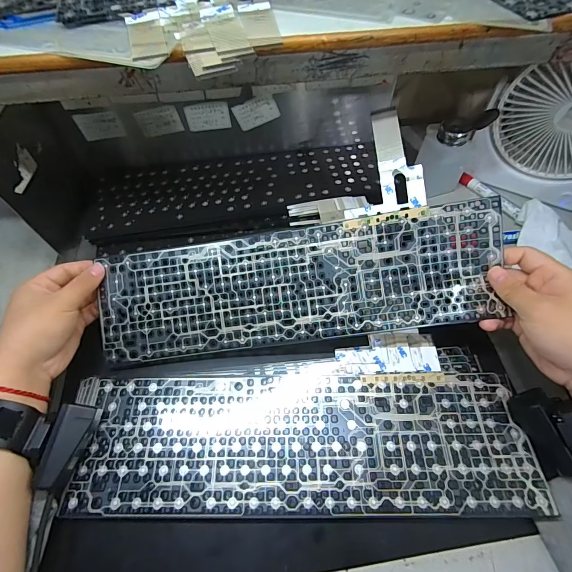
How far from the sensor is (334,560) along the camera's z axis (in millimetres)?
282

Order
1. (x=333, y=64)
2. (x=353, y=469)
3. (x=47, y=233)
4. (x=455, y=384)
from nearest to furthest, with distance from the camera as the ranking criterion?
1. (x=333, y=64)
2. (x=353, y=469)
3. (x=455, y=384)
4. (x=47, y=233)

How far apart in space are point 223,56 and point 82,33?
12.2 centimetres

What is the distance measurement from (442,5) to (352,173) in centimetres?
22.6

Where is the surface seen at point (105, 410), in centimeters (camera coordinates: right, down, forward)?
(-18.4, 12.7, 33.9)

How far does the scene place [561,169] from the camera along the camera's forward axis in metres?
0.45

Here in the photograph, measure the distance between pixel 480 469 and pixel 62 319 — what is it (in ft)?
1.38

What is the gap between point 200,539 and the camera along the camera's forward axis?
0.29 m

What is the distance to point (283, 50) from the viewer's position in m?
0.26

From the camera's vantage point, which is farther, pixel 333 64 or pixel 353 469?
pixel 353 469

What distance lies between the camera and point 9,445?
0.27 m

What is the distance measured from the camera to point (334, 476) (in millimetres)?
304

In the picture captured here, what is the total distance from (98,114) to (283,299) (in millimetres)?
368

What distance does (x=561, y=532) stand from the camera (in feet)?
0.92

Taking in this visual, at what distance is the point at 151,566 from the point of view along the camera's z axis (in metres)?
0.28

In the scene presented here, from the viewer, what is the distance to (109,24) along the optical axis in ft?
0.87

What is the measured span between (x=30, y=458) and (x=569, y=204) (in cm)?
71.1

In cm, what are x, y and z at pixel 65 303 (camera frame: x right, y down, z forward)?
(-22.0, 1.8, 33.1)

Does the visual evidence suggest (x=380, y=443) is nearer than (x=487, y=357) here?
Yes

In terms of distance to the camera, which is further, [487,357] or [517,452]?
[487,357]

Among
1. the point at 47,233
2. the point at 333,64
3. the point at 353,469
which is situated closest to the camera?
the point at 333,64

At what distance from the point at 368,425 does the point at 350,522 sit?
3.19 inches

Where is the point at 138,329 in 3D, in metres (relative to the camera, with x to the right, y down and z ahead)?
(-0.163, 0.048, 0.368)
